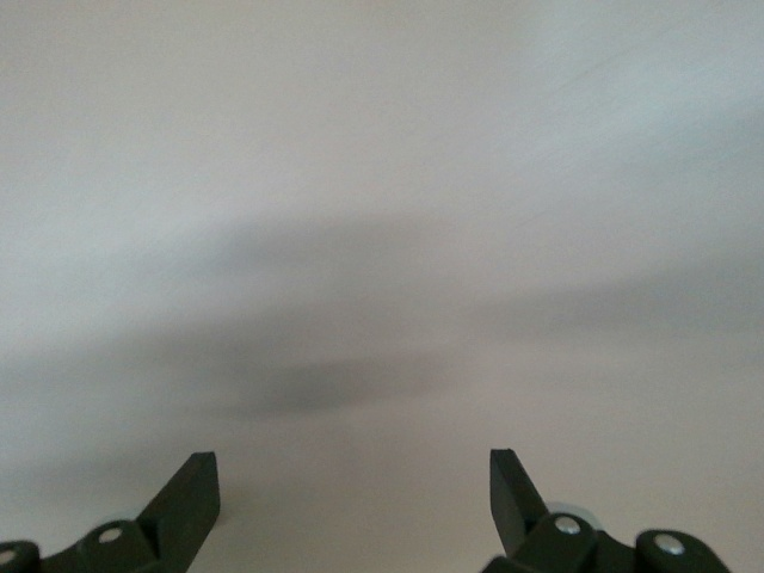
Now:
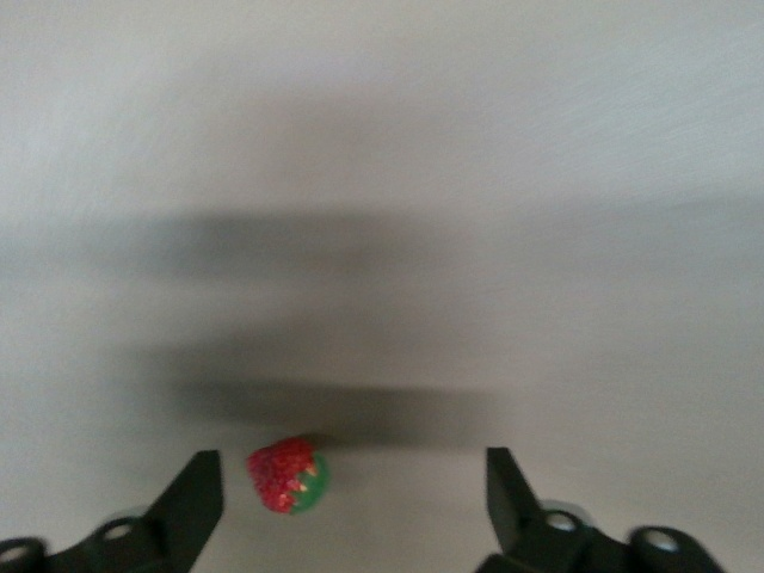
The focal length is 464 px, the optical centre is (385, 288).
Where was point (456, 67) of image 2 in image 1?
[301, 299]
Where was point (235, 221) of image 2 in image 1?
[192, 400]
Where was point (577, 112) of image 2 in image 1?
[375, 316]
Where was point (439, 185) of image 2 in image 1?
[307, 365]
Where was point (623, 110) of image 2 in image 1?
[401, 311]
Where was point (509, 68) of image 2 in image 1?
[331, 296]
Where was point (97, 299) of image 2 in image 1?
[116, 456]
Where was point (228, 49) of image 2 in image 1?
[168, 304]
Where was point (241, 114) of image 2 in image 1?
[183, 339]
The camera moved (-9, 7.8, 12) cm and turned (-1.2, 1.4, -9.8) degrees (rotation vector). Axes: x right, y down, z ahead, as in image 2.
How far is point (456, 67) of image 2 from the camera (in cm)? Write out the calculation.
Same point in image 1: (301, 299)
Lens distortion: small
Corrected for the turn = (301, 299) rotated by (1.2, -1.4, 9.8) degrees = (289, 274)
Parallax in y = 274 - 67 = 207 px
Pixels from centre = 274 - 288 = -14 px
Depth = (focal length × move down - pixels from centre × move ahead) / parallax = (464 × 7.8 - (-14) × 12) / 207 = (3619.2 - (-168)) / 207 = 3787.2 / 207 = 18.3 cm
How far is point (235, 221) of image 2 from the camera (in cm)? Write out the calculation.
Same point in image 1: (192, 400)
Lens distortion: small
Corrected for the turn = (192, 400) rotated by (1.2, -1.4, 9.8) degrees = (164, 355)
Parallax in y = 355 - 221 = 134 px
Pixels from centre = 355 - 288 = 67 px
Depth = (focal length × move down - pixels from centre × move ahead) / parallax = (464 × 7.8 - 67 × 12) / 134 = (3619.2 - 804) / 134 = 2815.2 / 134 = 21.0 cm
